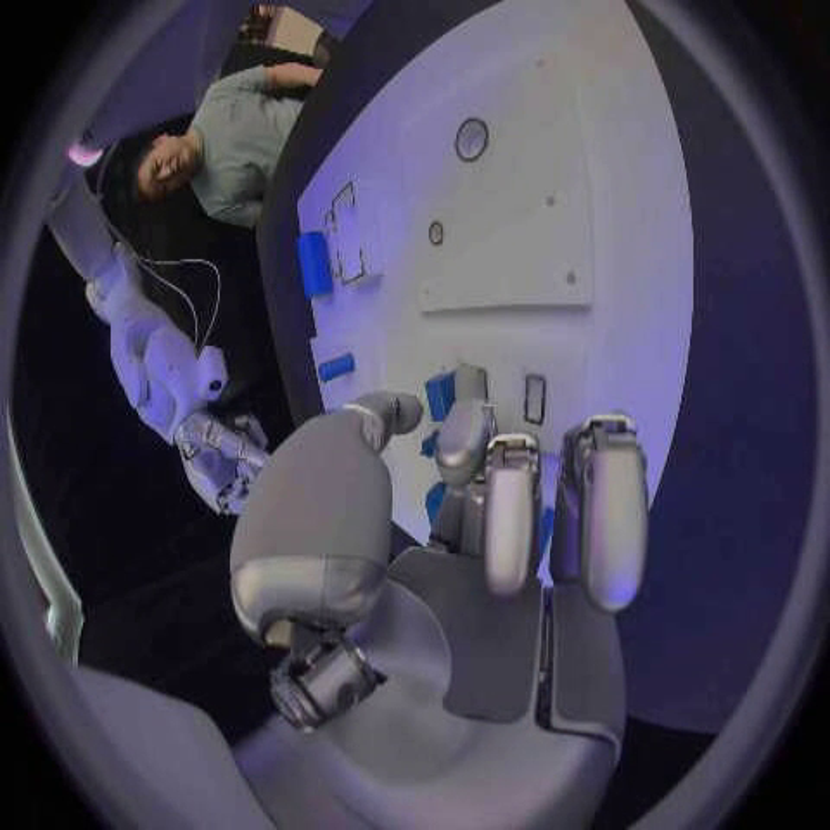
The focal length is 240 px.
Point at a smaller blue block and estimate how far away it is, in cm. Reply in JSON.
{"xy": [312, 249], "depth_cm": 21.9}
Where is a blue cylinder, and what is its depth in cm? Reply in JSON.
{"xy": [344, 363], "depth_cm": 22.8}
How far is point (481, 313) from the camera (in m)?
0.133
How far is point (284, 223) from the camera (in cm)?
32.9
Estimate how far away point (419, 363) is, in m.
0.180
